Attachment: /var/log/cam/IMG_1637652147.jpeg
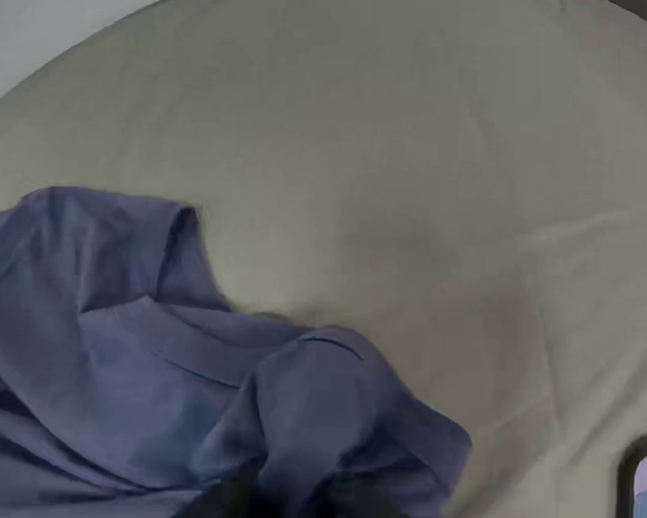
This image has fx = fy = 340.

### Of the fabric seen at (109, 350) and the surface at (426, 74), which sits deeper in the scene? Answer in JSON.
{"value": "surface at (426, 74)"}

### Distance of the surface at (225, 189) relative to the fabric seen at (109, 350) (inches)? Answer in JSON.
{"value_in": 4.5}

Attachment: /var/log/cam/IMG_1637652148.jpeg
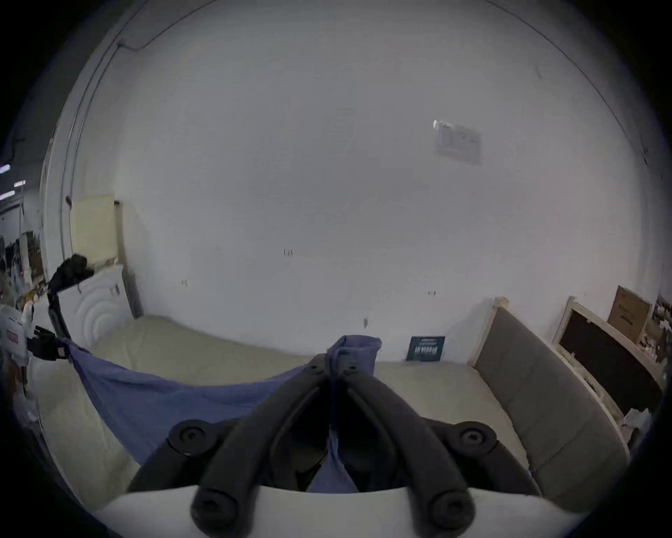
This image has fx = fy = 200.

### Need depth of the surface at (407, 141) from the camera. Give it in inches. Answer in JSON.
{"value_in": 24.7}

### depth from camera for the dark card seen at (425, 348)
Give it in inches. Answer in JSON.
{"value_in": 33.1}

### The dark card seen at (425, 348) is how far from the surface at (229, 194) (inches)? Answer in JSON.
{"value_in": 44.6}

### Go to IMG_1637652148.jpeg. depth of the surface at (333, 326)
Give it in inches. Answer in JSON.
{"value_in": 33.5}

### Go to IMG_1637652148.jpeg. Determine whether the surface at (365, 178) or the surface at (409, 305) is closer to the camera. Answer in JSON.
{"value": "surface at (365, 178)"}

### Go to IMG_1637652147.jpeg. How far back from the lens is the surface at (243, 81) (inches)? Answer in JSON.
{"value_in": 10.2}

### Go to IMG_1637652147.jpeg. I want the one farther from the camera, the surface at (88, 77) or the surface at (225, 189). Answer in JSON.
{"value": "surface at (88, 77)"}

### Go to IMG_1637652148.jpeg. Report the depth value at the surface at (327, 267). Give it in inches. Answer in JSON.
{"value_in": 31.0}

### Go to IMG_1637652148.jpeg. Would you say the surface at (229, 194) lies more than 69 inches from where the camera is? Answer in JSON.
{"value": false}

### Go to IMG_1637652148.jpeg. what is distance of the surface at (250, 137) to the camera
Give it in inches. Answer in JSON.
{"value_in": 26.1}

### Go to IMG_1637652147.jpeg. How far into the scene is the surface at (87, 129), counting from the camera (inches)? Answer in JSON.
{"value_in": 10.7}

